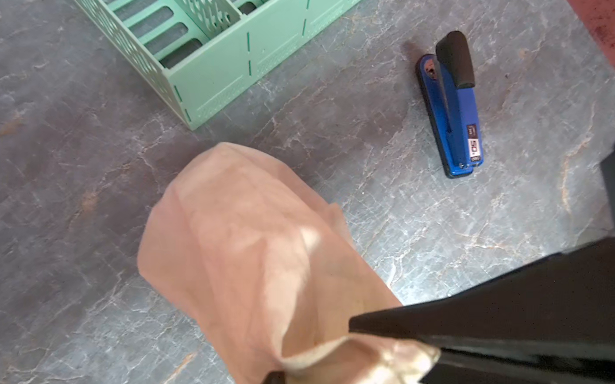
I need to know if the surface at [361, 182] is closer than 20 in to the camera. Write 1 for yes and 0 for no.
1
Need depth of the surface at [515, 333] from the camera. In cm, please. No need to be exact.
6 cm.
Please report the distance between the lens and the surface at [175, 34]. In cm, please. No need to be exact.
35 cm.
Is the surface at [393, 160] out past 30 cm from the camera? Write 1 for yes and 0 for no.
1
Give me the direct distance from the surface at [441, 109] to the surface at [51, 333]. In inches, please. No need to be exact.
18 in.
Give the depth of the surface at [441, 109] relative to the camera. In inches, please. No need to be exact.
15 in.
